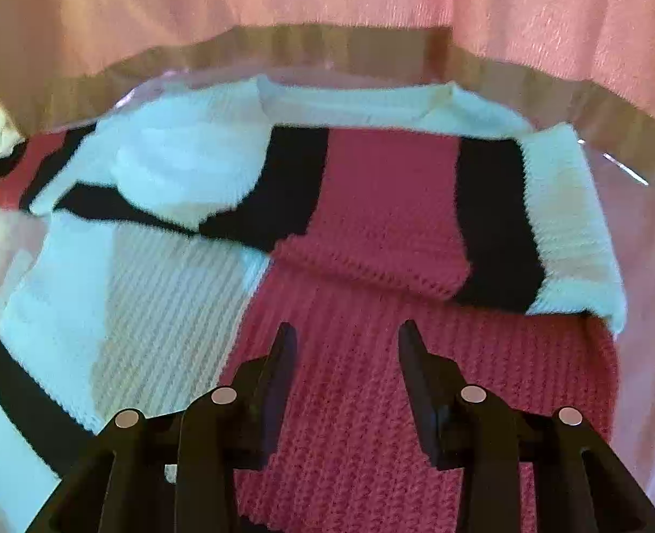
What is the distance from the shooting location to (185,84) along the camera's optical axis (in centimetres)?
34.9

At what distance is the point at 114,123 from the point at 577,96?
0.526 m

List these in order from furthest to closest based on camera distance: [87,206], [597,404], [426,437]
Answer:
1. [87,206]
2. [597,404]
3. [426,437]

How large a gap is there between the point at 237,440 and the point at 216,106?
334 millimetres

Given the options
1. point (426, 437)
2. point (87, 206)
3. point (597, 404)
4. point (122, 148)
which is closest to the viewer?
point (426, 437)

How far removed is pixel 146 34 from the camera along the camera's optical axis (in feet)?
0.871

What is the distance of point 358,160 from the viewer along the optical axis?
23.3 cm

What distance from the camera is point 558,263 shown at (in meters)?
0.177

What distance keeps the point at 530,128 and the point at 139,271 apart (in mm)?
345

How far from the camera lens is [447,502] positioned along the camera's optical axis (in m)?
0.120

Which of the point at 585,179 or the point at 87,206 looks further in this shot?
the point at 87,206

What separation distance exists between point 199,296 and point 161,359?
46 mm

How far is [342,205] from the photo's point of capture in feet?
0.707

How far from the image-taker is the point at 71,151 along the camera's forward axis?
312 millimetres

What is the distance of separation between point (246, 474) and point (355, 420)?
61 millimetres

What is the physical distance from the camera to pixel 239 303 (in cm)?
19.1

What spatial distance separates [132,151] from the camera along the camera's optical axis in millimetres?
294

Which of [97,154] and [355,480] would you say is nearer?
[355,480]

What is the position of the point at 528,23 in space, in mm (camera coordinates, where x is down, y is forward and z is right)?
(-189, 171, 154)

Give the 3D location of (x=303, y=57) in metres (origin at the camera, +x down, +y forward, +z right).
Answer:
(-0.226, 0.311, -0.029)

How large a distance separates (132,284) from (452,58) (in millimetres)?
313

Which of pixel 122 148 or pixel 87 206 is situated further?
pixel 122 148

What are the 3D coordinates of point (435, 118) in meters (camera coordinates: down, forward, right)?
(-0.129, 0.258, 0.093)
